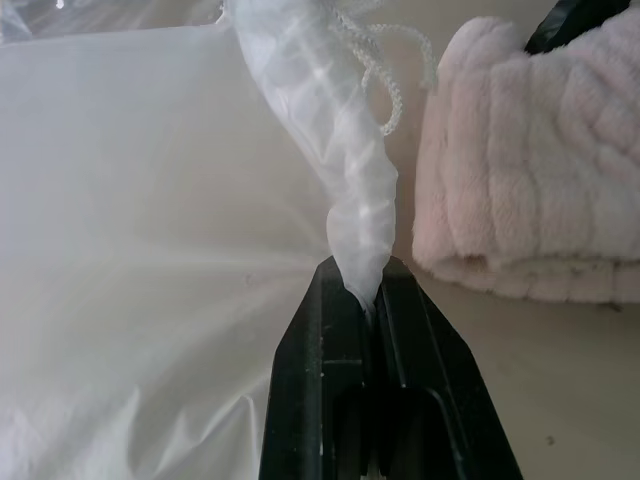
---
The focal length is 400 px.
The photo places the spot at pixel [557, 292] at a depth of 4.8 inches.
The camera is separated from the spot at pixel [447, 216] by 5.1 inches.
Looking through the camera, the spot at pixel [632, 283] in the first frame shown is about 4.7 inches away.
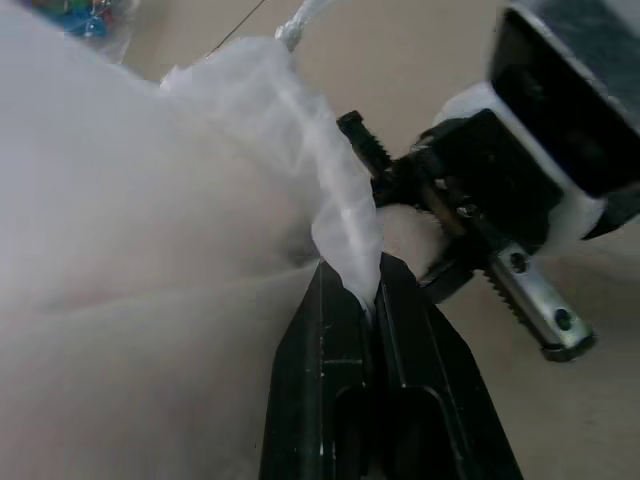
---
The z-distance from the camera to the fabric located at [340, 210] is 3.1 inches.
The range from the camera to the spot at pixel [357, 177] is 3.2 inches.
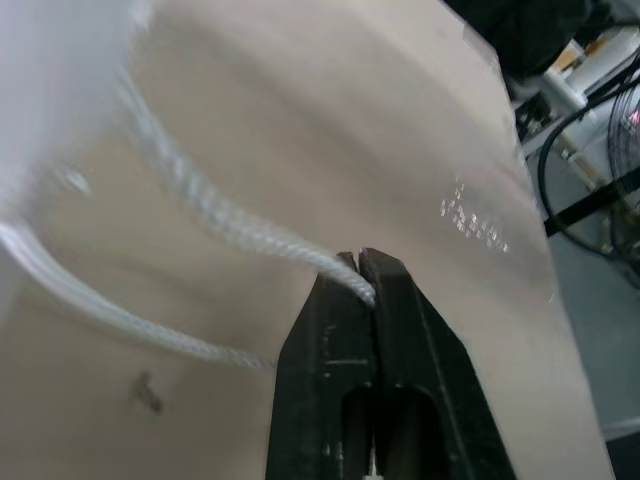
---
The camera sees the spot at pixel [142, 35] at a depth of 5.3 inches.
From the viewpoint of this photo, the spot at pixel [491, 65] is 17.5 inches away.
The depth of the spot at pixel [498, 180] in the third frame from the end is 4.8 inches.
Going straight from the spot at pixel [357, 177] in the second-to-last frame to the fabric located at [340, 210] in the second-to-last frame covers 0.3 inches.
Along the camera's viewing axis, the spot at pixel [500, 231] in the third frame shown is 8.9 inches out.
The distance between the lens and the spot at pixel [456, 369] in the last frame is 2.4 inches.
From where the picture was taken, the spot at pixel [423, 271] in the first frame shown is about 5.2 inches away.
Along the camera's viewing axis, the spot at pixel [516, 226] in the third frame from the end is 4.7 inches out.
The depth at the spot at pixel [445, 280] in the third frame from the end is 5.1 inches.
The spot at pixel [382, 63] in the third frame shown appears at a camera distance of 10.1 inches.
